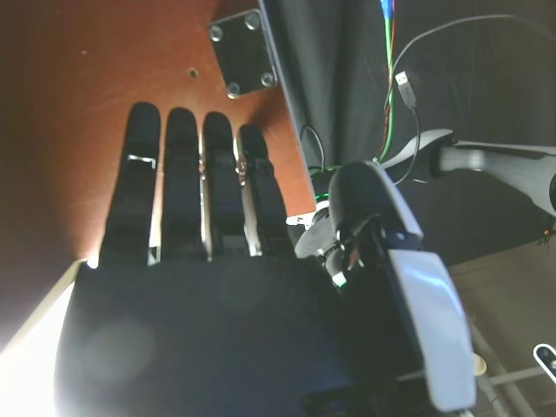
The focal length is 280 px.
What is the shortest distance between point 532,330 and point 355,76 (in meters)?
1.993

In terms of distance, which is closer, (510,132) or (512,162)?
(512,162)

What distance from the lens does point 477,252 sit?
1.016 metres

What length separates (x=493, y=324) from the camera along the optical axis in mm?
1790

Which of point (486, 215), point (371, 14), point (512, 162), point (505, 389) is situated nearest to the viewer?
point (512, 162)

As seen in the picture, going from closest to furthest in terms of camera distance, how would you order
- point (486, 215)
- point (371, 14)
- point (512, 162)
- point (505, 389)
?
point (512, 162), point (371, 14), point (486, 215), point (505, 389)

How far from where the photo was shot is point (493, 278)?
2.158 metres

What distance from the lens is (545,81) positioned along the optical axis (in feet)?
2.360

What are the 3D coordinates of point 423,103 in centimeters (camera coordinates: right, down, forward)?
(38.5, -32.1, 72.4)

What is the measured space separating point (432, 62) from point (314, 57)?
0.301 meters

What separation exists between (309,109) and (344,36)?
0.182 metres

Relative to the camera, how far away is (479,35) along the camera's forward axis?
65.1 cm

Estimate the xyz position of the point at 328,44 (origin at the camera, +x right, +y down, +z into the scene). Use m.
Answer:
(0.118, -0.430, 0.650)

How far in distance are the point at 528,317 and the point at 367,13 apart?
6.983 ft

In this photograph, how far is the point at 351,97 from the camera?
71.8 centimetres

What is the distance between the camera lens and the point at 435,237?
97.5cm

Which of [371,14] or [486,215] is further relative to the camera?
[486,215]

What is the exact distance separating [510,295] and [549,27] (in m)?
1.936

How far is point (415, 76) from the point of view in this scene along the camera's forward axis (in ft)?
2.251

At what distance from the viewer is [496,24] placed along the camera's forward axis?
643 mm

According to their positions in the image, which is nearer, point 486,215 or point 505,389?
point 486,215

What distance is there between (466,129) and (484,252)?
51.1 cm

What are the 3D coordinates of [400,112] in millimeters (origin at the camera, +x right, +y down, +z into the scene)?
(322, -298, 728)
